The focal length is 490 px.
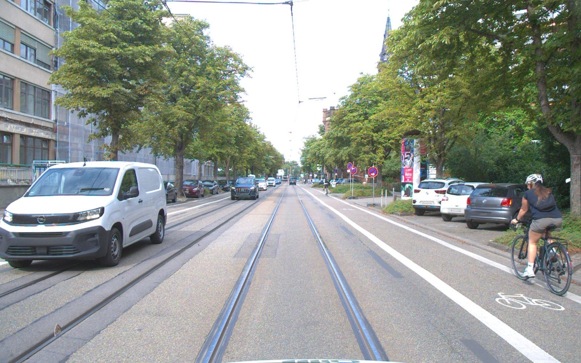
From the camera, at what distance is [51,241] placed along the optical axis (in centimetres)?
839

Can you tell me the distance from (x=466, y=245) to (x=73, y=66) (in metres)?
20.0

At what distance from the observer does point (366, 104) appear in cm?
4292

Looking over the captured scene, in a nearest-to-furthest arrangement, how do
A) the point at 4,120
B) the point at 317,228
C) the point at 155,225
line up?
the point at 155,225
the point at 317,228
the point at 4,120

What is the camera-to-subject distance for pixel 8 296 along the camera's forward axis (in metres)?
6.28

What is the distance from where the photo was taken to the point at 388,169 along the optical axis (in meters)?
60.7

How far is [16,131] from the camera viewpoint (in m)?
38.6

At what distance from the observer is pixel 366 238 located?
42.7 ft

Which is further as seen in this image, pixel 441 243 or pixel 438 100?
pixel 438 100

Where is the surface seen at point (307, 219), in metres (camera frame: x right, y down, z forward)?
(0.46, 1.50, 18.79)

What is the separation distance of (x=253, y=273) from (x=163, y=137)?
97.7 feet

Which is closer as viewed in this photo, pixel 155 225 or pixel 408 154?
pixel 155 225

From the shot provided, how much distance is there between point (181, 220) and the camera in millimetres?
17934

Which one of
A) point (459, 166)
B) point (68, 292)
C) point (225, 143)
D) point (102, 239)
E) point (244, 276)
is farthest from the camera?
point (225, 143)

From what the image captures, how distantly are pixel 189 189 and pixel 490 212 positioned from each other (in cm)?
2980

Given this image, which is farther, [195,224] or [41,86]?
[41,86]

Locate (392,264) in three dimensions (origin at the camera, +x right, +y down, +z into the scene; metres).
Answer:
(1.78, 1.51, 8.99)

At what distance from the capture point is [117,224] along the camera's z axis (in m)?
8.51

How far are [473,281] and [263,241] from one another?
569cm

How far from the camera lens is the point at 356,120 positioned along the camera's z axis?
143 feet

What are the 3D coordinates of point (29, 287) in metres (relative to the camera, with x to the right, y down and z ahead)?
(-3.68, 1.44, 6.78)

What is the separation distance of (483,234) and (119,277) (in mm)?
10633

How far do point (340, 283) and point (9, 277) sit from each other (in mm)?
5110
